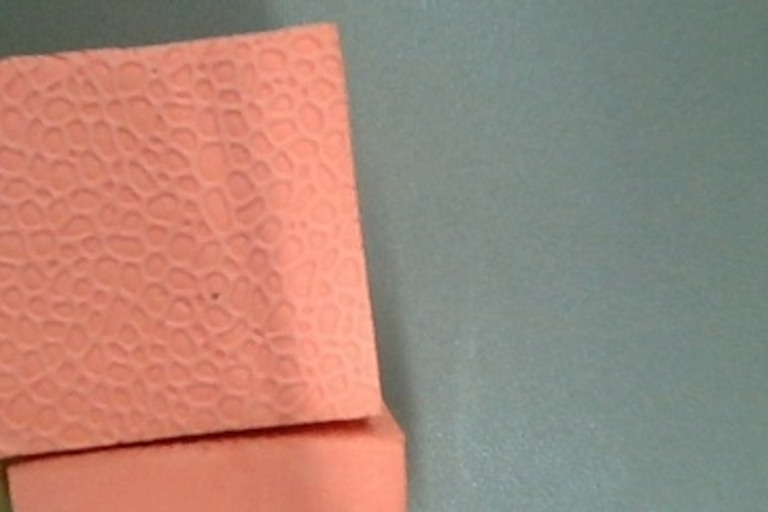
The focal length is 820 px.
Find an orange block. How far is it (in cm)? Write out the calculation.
Position in the image: (158, 198)
Edges: (139, 50), (181, 437)
Apparent size = sqrt((181 - 139)^2 + (437 - 50)^2) = 389 px
True size: about 5.6 cm
Depth = focal length * true size / apparent size = 820 * 5.6 / 389 = 11.8 cm
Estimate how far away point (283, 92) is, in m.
0.119
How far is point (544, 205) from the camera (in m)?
0.182
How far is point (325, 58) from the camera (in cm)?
12.0
